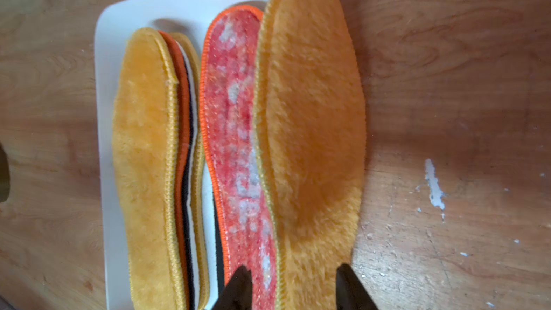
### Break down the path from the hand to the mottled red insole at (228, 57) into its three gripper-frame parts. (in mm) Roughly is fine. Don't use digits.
Forty-four millimetres left, then sixty-five millimetres up, then one hundred three millimetres forward

